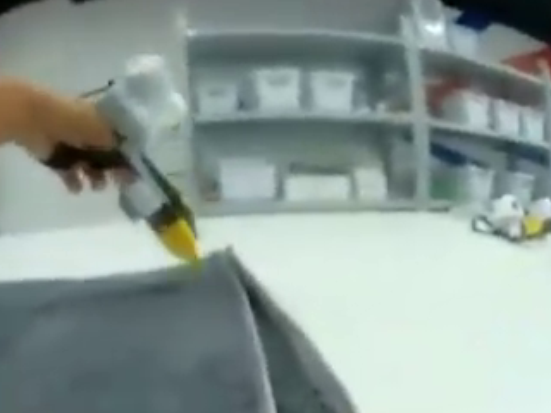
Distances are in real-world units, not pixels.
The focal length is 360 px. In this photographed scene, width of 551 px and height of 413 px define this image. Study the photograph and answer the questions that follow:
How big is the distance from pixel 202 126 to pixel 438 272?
8.125ft

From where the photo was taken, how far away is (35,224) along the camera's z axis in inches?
94.48

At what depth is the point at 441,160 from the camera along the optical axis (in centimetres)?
302.0

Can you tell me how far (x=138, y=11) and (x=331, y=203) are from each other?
2.156 meters

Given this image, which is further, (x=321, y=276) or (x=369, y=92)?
(x=369, y=92)

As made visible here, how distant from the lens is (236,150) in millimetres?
2762

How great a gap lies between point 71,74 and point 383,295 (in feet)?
9.503

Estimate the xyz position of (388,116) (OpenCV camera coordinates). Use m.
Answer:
(0.742, -0.595, 2.242)

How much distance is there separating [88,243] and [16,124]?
0.537 m

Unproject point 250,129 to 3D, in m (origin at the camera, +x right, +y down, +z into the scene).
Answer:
(-0.172, -0.588, 2.761)

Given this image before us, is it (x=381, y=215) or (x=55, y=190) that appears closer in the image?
(x=381, y=215)

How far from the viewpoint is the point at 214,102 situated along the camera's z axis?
88.57 inches

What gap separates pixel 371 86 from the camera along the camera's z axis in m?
2.853

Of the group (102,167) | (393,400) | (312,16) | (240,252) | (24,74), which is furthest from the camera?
(312,16)

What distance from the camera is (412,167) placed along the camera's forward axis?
293.4cm

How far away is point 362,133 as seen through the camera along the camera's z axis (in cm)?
289.2

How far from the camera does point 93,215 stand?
8.402ft

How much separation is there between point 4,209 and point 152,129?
9.216 ft

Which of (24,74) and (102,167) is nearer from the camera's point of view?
(102,167)

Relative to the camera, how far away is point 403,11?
234.1 cm

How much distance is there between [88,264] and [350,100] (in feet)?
6.622

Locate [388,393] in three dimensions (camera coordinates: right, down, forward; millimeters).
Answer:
(69, 100, 181)

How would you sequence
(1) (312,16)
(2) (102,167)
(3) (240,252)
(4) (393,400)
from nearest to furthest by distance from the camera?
(4) (393,400), (2) (102,167), (3) (240,252), (1) (312,16)
